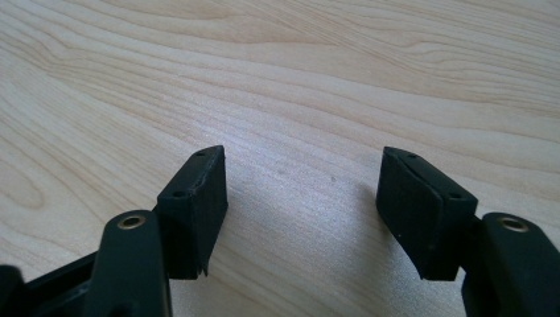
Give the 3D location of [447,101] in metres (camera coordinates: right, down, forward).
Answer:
(0.077, -0.026, 0.132)

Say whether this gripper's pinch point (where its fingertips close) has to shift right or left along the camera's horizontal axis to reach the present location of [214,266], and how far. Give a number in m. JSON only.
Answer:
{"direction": "left", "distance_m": 0.031}

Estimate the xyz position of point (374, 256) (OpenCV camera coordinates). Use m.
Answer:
(0.032, 0.034, 0.098)

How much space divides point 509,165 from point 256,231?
104mm

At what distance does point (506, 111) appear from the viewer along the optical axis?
12.9 centimetres

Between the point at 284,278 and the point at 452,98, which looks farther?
the point at 452,98

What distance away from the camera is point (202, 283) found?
0.09 m

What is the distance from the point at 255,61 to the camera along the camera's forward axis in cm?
14.4

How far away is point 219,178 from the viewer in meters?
0.09

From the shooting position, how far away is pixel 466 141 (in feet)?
0.40

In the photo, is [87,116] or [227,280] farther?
[87,116]

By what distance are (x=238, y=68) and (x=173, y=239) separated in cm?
9.9

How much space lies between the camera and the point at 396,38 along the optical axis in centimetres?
15.2

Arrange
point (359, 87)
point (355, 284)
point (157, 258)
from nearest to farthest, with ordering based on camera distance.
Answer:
1. point (157, 258)
2. point (355, 284)
3. point (359, 87)

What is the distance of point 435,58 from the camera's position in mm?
145

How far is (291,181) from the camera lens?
0.11m

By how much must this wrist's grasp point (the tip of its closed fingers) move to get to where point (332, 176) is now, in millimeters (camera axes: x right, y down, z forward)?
(12, 1, 0)

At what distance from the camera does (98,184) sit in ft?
0.36

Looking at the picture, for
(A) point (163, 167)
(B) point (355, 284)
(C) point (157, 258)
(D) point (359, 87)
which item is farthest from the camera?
(D) point (359, 87)

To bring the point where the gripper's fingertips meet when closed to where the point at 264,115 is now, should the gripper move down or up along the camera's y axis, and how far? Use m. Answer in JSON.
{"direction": "up", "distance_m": 0.025}

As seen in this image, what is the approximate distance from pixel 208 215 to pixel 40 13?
0.575ft

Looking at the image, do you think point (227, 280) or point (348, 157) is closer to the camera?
point (227, 280)

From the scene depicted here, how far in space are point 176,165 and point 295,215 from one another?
51mm

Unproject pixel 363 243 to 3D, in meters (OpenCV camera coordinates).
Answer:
(0.029, 0.030, 0.100)

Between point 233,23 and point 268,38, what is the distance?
24 millimetres

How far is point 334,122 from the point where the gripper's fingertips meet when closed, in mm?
30

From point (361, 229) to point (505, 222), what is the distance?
0.04 metres
